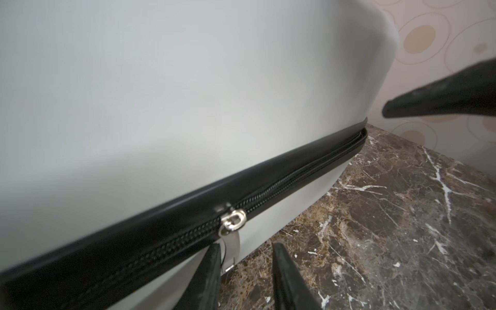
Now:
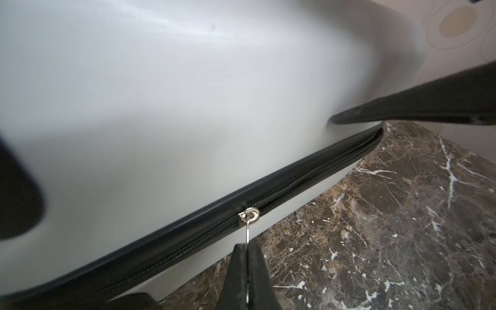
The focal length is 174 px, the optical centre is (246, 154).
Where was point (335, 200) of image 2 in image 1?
[322, 224]
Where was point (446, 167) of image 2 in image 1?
[437, 178]
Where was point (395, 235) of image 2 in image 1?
[397, 264]
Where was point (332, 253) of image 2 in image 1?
[323, 298]
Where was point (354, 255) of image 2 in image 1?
[351, 298]
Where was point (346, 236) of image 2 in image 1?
[338, 272]
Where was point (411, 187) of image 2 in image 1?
[405, 203]
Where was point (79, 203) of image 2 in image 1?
out of view
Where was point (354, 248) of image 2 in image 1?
[350, 289]
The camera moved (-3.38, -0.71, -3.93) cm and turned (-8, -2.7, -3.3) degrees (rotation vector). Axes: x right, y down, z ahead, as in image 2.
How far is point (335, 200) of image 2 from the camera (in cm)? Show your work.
In image 1: (322, 224)
Lens distortion: small
With the camera's turn undone = (322, 224) rotated by (8, 2.7, 3.3) degrees = (325, 203)
Shift in x = 325 - 335 = -10 px
Pixels from centre = 325 - 246 = 79 px
Depth = (focal length · move right - pixels from centre · move ahead) / shift = (174 · (-3.38) - 79 · (-3.93)) / (-10) = (-588.12 - (-310.47)) / (-10) = -277.65 / (-10) = 27.8 cm
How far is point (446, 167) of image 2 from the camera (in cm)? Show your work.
In image 1: (437, 178)
Lens distortion: small
With the camera's turn undone = (437, 178) rotated by (8, 2.7, 3.3) degrees = (452, 166)
Shift in x = 452 - 446 = 6 px, too small to triangulate
Estimated depth ≈ 37.0 cm
